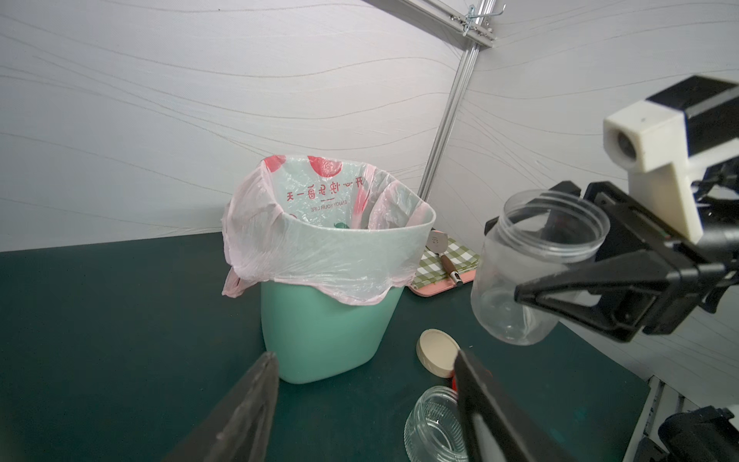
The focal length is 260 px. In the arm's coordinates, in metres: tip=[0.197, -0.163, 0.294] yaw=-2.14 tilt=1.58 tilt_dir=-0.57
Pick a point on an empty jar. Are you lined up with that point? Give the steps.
Empty jar: pixel (511, 319)
Spot straight below the gripper: below the image
Error right in the image ≈ 0.127 m
Error up in the image ≈ 0.087 m
Image right, in the arm's axes = (cos(yaw), sin(yaw)) = (cos(-2.14), sin(-2.14)) = (-0.539, -0.842)
Image up, in the arm's axes = (-sin(yaw), cos(yaw)) = (0.842, -0.539)
Move = error right × image right + error up × image up = 0.127 × (-0.539, -0.842) + 0.087 × (0.842, -0.539) = (0.005, -0.154) m
New position = tip + move = (0.197, -0.163) + (0.005, -0.154) = (0.202, -0.317) m
Length of the move = √(0.005² + (-0.154)²) = 0.154 m
Lined up (within 0.02 m)? 0.154 ≥ 0.02, so no
